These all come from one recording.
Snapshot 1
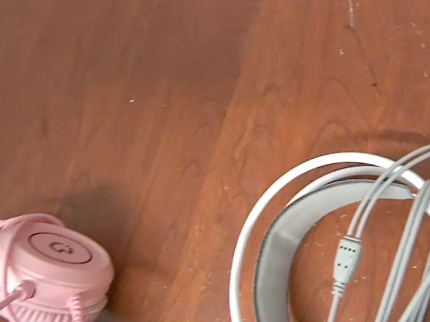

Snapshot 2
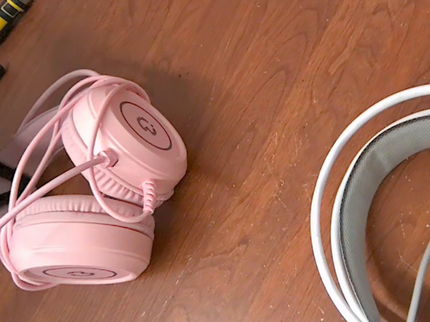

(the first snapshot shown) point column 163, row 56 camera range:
19 inches.
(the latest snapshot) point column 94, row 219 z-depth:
13 inches.
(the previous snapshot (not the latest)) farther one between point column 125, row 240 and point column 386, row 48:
Point column 125, row 240.
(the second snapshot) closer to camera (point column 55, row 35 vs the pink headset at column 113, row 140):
The pink headset at column 113, row 140.
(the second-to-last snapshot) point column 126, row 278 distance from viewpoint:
16 inches.
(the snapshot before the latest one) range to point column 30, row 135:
22 inches.
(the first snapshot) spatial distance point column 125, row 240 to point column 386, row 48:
12 inches.
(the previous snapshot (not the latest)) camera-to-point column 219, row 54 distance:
17 inches.
